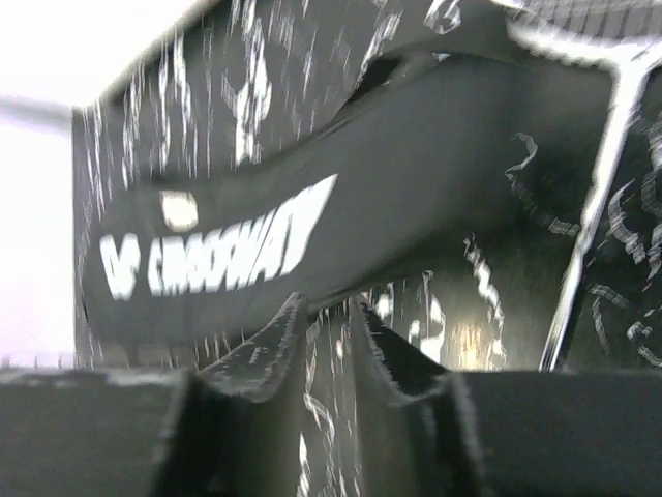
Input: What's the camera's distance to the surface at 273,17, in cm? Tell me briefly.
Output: 39.9 cm, roughly.
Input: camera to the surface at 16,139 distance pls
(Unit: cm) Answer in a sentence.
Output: The depth is 71.5 cm.
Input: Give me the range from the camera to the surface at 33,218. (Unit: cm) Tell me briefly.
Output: Maybe 71.3 cm.
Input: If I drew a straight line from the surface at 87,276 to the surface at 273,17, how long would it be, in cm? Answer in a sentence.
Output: The distance is about 52.1 cm.
